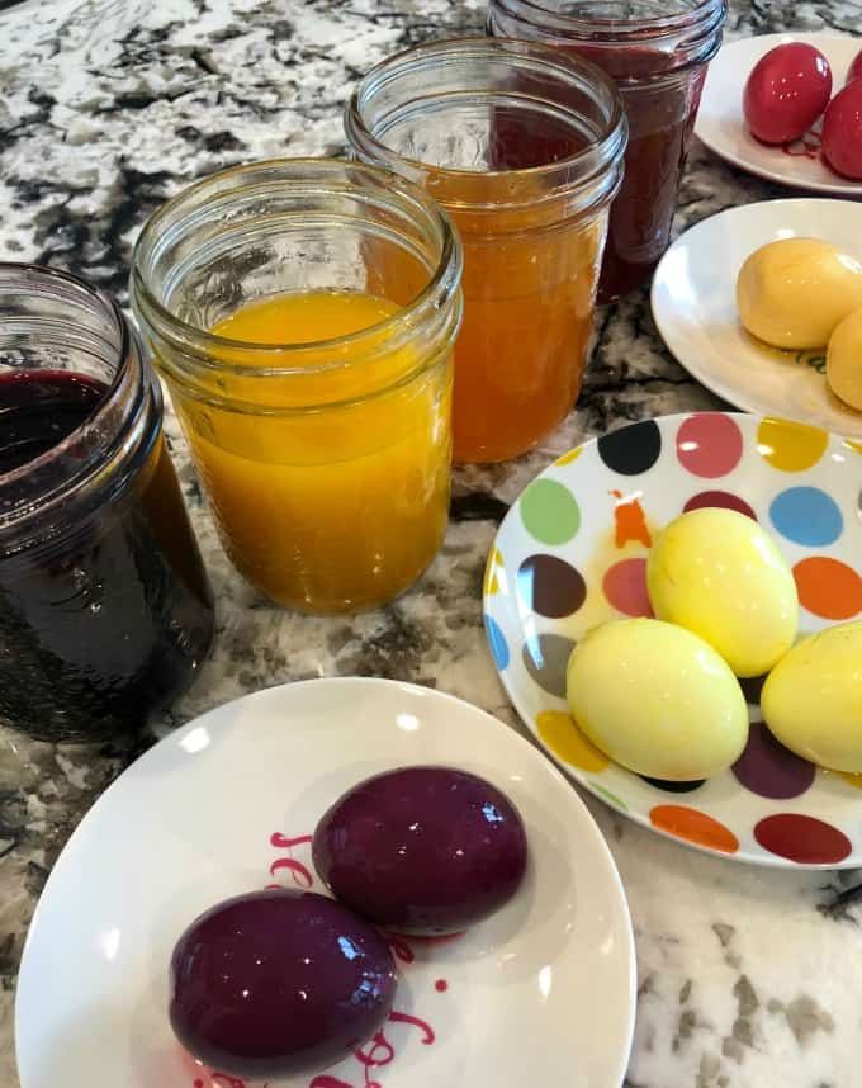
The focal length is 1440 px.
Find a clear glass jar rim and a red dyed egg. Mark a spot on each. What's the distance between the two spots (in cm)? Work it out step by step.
Clear glass jar rim: at (315, 345), depth: about 35.3 cm
Red dyed egg: at (786, 93), depth: about 56.9 cm
Difference in the image plane: about 21.4 cm
Depth difference = 56.9 - 35.3 = 21.6 cm
Straight-line distance = sqrt(difference in the image plane^2 + depth difference^2) = sqrt(21.4^2 + 21.6^2) = 30.4 cm
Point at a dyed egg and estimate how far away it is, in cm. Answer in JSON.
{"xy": [279, 983], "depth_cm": 33.1}
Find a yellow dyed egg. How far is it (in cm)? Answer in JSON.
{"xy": [657, 700], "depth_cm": 37.3}
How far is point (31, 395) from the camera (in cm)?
37.3
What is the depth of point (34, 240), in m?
0.56
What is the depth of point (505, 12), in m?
0.46
